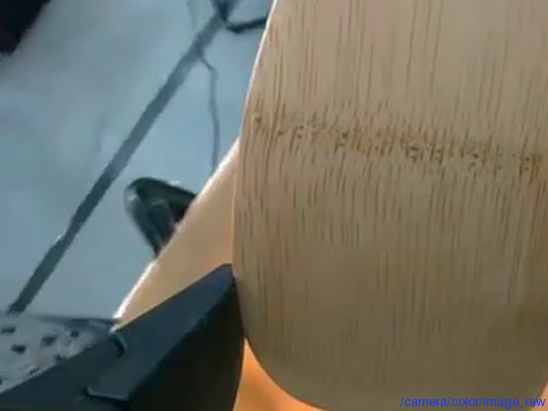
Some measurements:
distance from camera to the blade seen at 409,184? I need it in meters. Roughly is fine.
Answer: 0.09 m.
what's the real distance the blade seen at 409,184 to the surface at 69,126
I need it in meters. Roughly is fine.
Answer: 2.22 m.
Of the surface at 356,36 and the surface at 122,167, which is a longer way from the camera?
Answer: The surface at 122,167.
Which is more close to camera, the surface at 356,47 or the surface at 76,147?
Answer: The surface at 356,47.
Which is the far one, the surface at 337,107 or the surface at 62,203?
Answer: The surface at 62,203.
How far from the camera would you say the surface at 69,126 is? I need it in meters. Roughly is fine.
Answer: 2.16 m.
